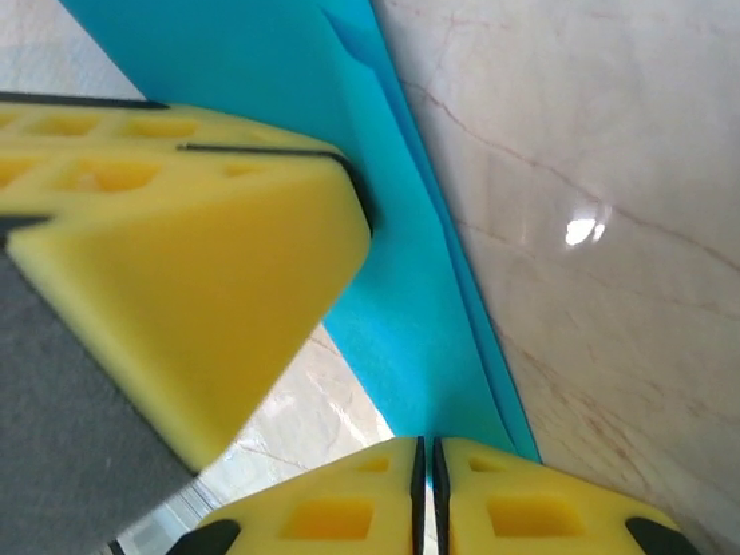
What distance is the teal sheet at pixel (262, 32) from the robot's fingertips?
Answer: Roughly 7.5 centimetres.
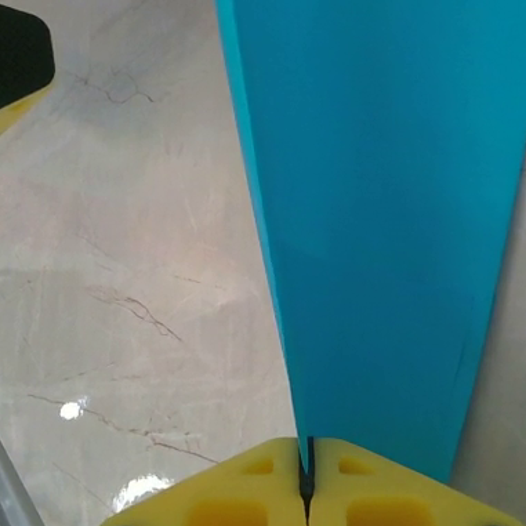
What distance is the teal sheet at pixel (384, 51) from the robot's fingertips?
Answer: Roughly 8.2 centimetres.
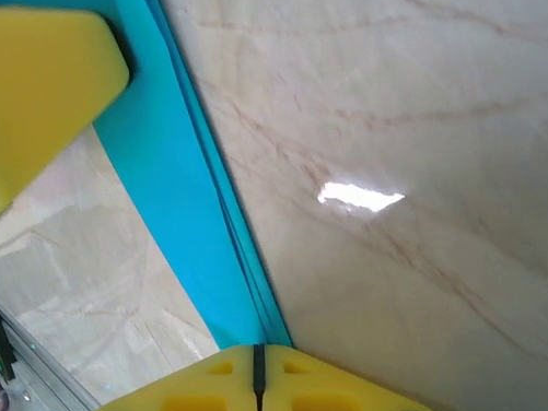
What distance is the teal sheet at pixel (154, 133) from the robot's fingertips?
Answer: Roughly 5.6 centimetres.
